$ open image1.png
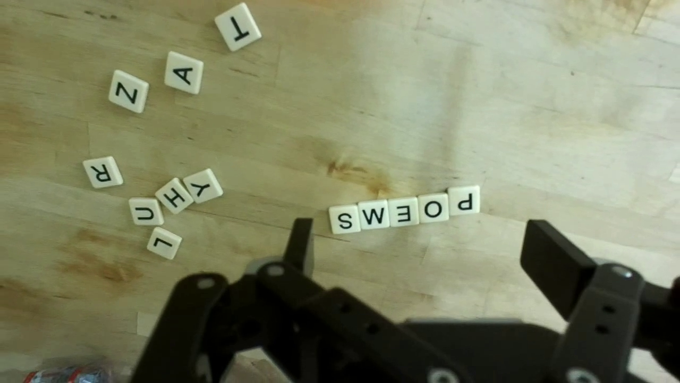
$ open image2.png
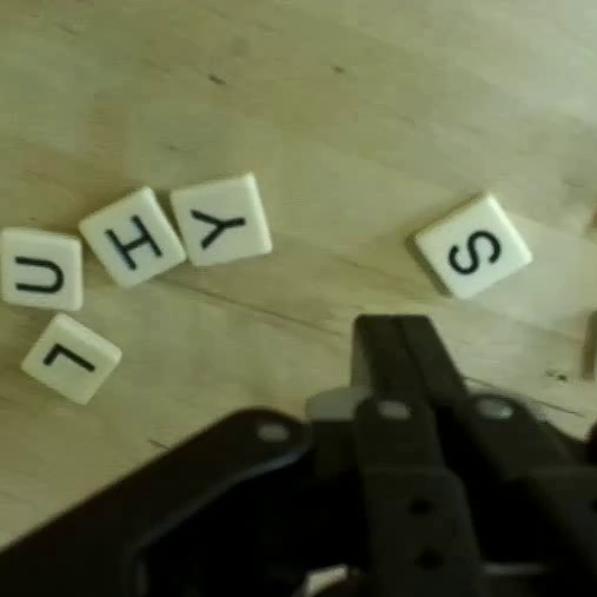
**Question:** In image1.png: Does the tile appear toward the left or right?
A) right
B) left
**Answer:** B) left

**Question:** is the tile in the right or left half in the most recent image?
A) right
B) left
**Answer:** A) right

